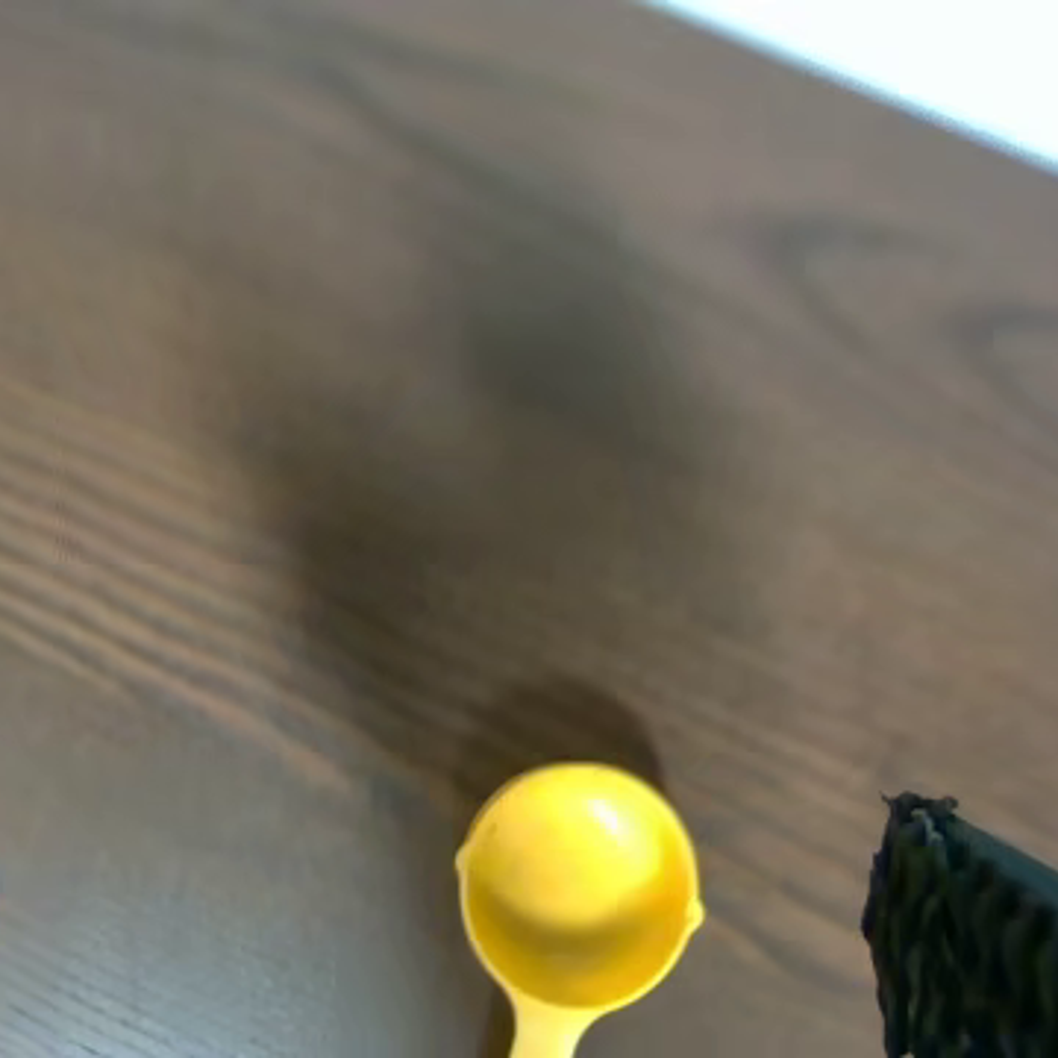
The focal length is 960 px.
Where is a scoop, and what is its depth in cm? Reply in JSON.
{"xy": [577, 862], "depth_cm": 27.2}
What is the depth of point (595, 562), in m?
0.318
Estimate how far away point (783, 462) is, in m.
0.339
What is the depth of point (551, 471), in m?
0.327
